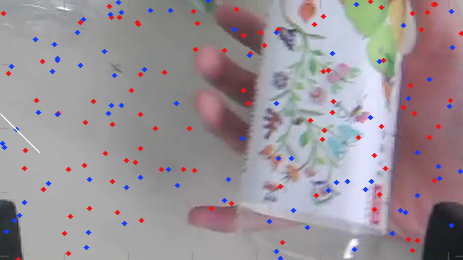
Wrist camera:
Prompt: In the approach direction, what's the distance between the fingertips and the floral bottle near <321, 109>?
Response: 0.088 m

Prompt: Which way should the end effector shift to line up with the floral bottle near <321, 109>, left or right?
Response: right

